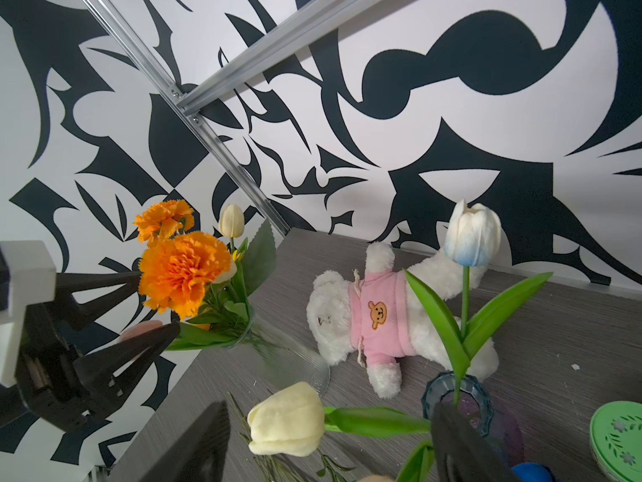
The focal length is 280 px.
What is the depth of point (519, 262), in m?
0.452
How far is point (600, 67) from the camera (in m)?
0.243
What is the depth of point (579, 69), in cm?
25.1
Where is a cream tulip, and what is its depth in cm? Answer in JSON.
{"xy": [286, 418], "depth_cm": 15.5}
